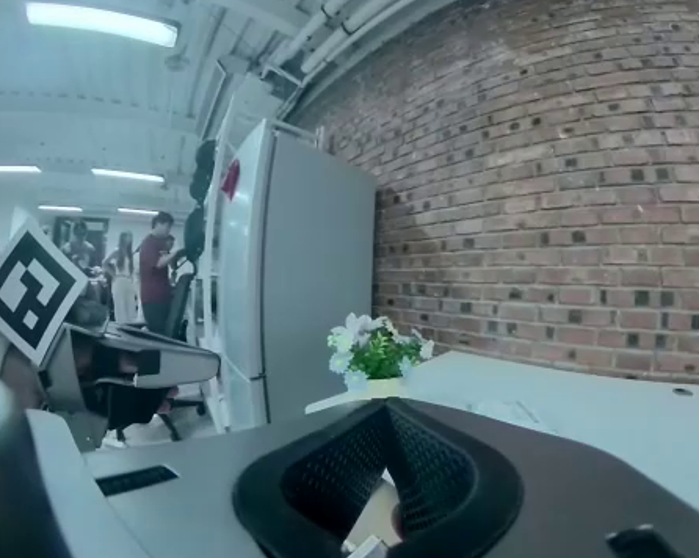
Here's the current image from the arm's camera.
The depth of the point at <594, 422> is 24.8 cm.
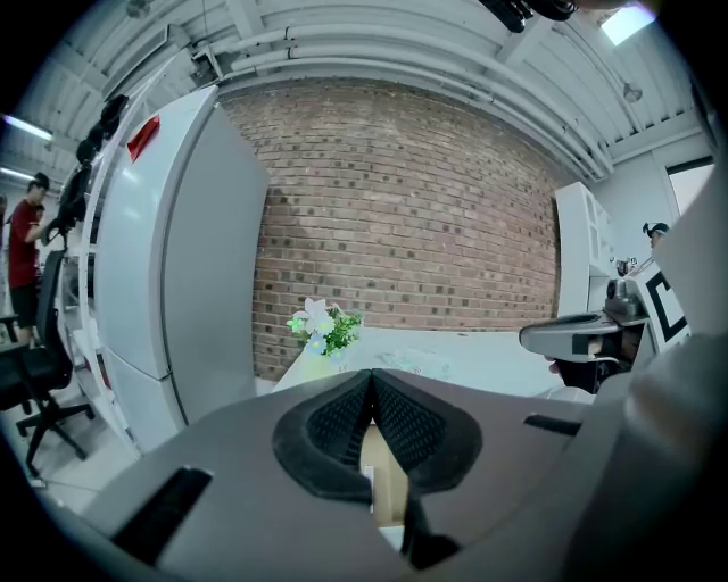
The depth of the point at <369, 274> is 85.4 cm.
